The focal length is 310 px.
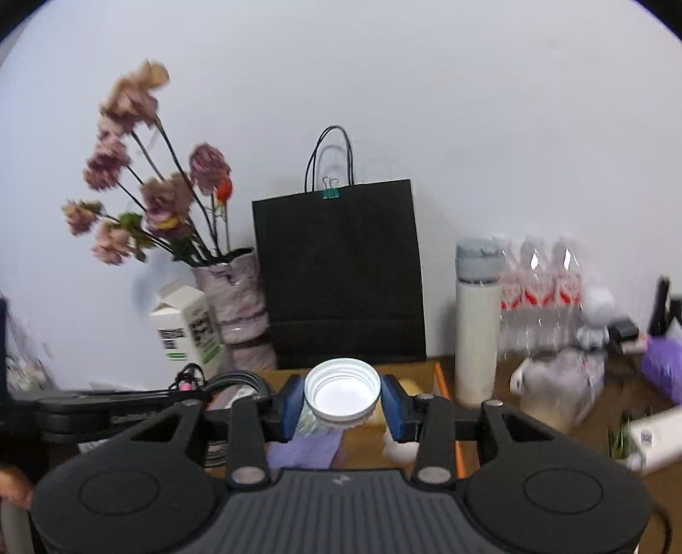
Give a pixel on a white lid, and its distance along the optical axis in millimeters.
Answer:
(342, 394), 123 millimeters

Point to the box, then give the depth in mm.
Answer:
(441, 379), 385 mm

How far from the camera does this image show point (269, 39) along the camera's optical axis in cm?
42.7

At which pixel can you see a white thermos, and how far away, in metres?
(475, 324), 0.384 metres

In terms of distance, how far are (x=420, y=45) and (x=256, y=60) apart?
30.2 cm

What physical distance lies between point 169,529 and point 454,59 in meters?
0.613

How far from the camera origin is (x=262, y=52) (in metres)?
0.440

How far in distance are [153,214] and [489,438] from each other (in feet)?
1.490

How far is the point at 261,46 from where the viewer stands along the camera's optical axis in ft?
1.426

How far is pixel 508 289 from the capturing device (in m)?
0.470

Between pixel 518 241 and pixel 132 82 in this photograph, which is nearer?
pixel 132 82

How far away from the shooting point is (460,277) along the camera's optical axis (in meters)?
0.383

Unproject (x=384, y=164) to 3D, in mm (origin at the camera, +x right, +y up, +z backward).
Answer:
(70, 240, -488)

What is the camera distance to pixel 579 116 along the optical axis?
365 mm

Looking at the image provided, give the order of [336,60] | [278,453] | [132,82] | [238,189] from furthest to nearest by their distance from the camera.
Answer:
[238,189] → [336,60] → [278,453] → [132,82]

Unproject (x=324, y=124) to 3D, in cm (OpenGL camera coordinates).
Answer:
(-3.1, 31.6, -48.0)

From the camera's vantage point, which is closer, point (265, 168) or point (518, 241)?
point (518, 241)

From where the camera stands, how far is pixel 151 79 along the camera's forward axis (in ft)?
0.781

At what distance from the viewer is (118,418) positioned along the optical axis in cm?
13.2

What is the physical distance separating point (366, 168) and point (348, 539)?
1.746 feet
